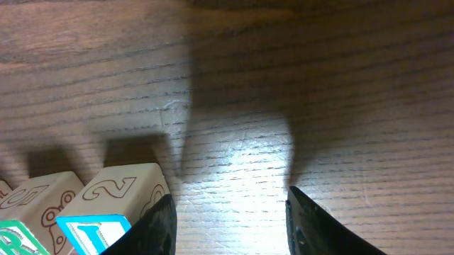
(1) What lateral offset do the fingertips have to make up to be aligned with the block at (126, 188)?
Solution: 1.5 inches to the left.
